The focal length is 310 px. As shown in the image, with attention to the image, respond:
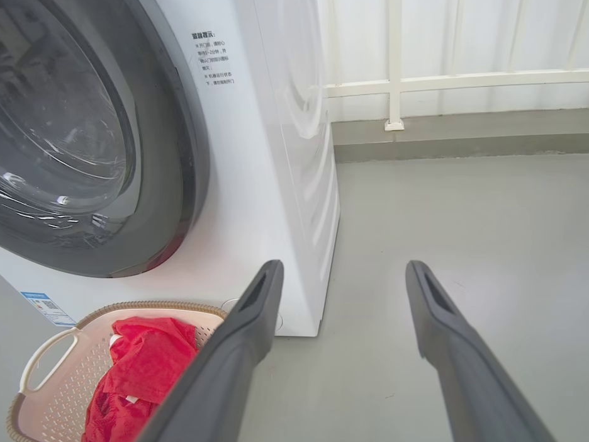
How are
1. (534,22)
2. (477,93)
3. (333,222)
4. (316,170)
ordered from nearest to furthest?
(316,170) < (333,222) < (534,22) < (477,93)

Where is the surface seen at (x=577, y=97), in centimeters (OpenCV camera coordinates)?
(117.9, -52.7, 116.0)

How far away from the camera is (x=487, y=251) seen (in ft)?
2.355

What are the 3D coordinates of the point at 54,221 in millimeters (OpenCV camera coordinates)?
(-367, 2, 514)

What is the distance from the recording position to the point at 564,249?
0.668m

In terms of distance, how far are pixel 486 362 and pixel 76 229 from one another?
57.9 centimetres

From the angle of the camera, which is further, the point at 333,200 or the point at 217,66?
the point at 333,200

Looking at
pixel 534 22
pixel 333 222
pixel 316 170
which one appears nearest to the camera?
pixel 316 170

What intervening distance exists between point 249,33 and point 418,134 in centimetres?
103.3

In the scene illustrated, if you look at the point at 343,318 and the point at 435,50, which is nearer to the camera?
the point at 343,318

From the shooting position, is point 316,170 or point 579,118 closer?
point 316,170

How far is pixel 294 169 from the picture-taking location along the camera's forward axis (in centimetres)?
46.9

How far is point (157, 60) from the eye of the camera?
313 mm

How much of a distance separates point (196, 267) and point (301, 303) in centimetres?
18.3

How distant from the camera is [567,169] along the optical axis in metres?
0.951

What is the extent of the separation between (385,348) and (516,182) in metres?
0.778

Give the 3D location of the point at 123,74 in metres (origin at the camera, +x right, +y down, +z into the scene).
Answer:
(-0.165, -0.141, 0.328)

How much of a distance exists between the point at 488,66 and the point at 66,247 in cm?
143.4

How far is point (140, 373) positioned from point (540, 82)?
1481 mm

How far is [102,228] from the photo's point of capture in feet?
1.591

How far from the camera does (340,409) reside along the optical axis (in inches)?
19.17

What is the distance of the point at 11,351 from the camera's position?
0.754m

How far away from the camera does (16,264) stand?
62.4 centimetres
